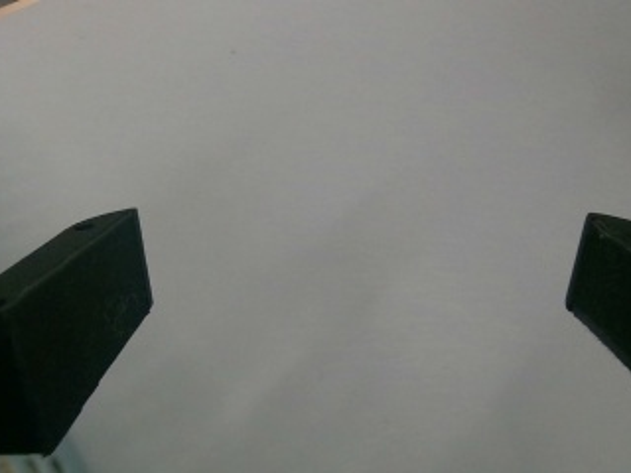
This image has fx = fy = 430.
how far is the spot at column 448, row 99 from the spot at column 227, row 111 in real life
=> 13.8 centimeters
Is the camera more than 60 centimeters away from the spot at column 115, row 22? (yes/no)
=> No
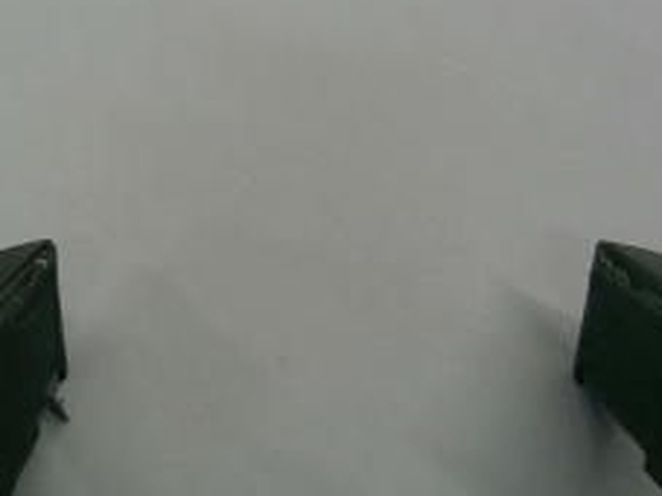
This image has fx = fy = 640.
how far is the spot at column 470, row 121 from the spot at column 345, row 118 in real life
=> 2.6 centimeters
Is the camera more than 17 centimeters away from the spot at column 339, row 59? (yes/no)
=> No
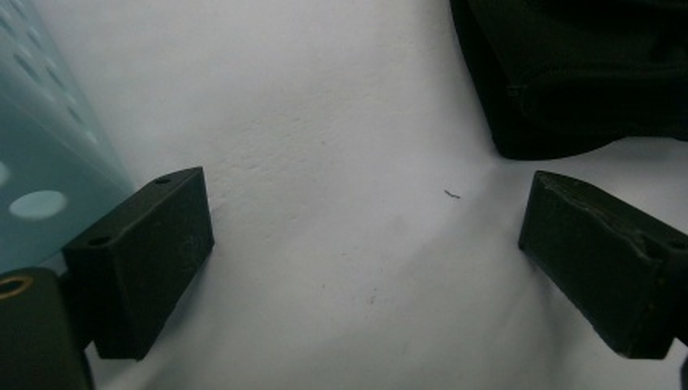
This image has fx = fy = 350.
how far is the spot at column 208, row 145 from the spot at column 539, row 177 in real life
=> 9.4 centimeters
Is the camera more than 5 centimeters away from the spot at column 339, row 112? (yes/no)
=> Yes
